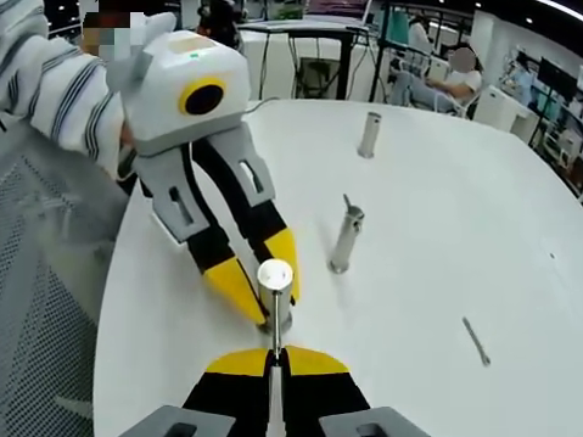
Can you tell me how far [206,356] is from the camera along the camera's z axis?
0.497 feet

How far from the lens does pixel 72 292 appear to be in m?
0.163

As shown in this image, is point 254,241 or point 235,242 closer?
point 254,241

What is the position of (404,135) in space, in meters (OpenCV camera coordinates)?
(0.211, -0.154, 0.428)

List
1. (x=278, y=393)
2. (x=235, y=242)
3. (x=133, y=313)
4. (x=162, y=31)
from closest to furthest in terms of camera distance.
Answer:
(x=162, y=31)
(x=278, y=393)
(x=133, y=313)
(x=235, y=242)

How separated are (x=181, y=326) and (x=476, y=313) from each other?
0.258 metres

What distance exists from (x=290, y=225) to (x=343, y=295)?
85 millimetres

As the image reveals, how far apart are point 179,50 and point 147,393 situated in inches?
8.20

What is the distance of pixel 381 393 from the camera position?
0.139 meters

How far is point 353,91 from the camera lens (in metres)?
1.827

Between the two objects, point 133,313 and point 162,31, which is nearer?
point 162,31

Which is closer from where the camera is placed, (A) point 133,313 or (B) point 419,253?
(A) point 133,313

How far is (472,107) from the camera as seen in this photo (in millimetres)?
2388

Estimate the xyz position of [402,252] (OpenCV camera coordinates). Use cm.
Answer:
(10.8, 3.1, 23.2)

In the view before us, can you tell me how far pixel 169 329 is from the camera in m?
0.161

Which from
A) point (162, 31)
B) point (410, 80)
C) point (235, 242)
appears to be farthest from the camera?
point (410, 80)

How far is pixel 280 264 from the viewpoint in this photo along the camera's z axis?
13.5cm

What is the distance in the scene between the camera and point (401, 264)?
221 mm

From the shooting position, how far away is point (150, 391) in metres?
0.125

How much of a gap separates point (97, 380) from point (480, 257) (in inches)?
15.06

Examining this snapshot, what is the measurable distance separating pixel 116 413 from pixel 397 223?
306mm

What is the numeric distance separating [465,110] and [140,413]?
7.610ft

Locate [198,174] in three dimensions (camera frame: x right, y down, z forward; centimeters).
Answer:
(-11.2, -5.5, 29.7)
